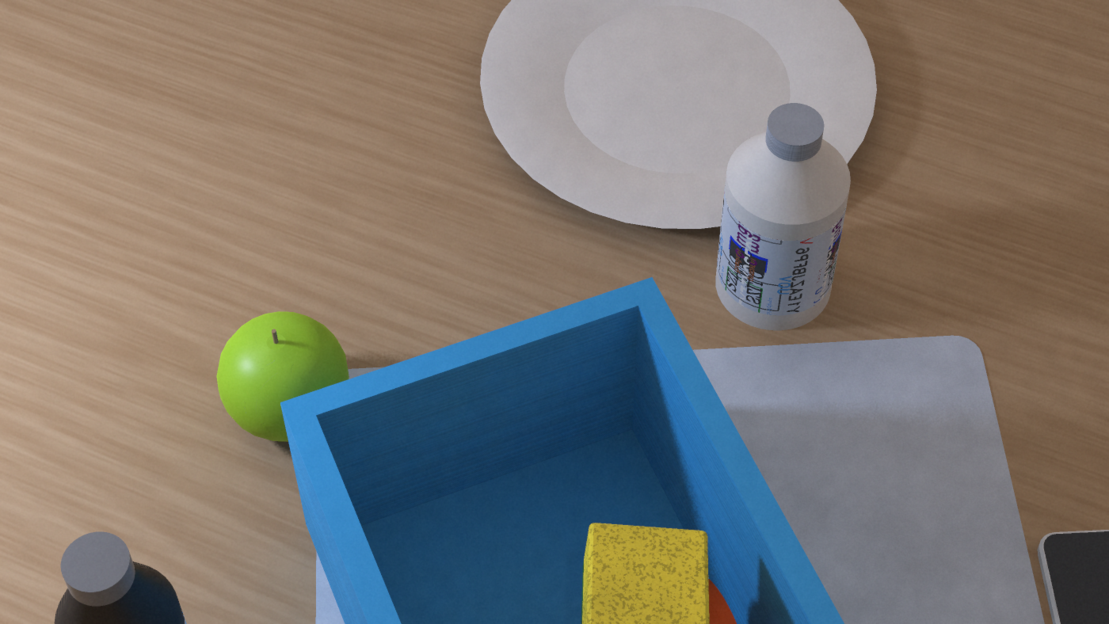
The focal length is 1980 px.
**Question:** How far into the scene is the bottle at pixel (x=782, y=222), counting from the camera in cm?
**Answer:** Approximately 107 centimeters.

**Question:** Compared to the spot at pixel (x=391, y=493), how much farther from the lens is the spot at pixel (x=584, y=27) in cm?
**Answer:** Approximately 23 centimeters.

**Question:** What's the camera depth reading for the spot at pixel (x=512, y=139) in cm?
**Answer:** Approximately 121 centimeters.

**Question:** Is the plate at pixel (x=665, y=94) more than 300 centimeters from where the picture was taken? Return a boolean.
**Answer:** False

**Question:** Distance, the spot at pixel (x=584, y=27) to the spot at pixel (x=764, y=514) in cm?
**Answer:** Approximately 45 centimeters.

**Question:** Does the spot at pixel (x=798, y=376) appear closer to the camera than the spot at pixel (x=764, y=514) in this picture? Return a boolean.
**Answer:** False

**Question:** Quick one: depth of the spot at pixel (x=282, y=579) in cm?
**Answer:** Approximately 105 centimeters.

